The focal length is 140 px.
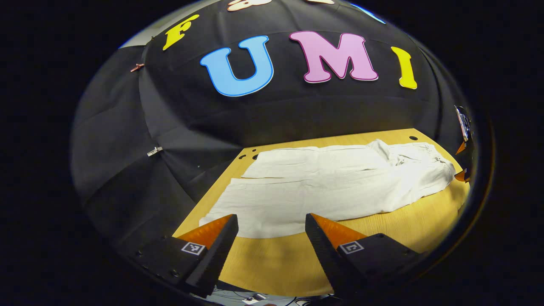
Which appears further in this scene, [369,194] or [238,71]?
[238,71]

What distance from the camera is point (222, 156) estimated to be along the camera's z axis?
33.36 inches

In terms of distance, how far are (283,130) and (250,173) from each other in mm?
300

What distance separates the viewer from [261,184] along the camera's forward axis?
0.475m

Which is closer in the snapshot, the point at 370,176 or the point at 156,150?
the point at 370,176

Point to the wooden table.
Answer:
[272, 263]

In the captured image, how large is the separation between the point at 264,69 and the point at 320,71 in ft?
0.749

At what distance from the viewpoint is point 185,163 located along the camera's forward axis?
2.467ft

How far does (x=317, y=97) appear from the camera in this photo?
525 mm

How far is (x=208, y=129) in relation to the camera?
724 millimetres

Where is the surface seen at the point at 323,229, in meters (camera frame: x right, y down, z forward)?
(0.048, 0.077, 0.101)

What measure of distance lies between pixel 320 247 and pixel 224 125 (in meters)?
0.735

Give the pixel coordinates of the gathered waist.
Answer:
(433, 165)

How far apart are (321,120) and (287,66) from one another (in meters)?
0.329

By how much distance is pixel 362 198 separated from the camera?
0.897ft

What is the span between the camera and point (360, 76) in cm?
39.4

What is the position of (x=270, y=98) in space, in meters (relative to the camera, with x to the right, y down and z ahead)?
(-0.003, -0.289, 0.560)

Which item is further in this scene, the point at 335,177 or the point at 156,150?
the point at 156,150

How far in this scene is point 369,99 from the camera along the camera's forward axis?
1.524 ft
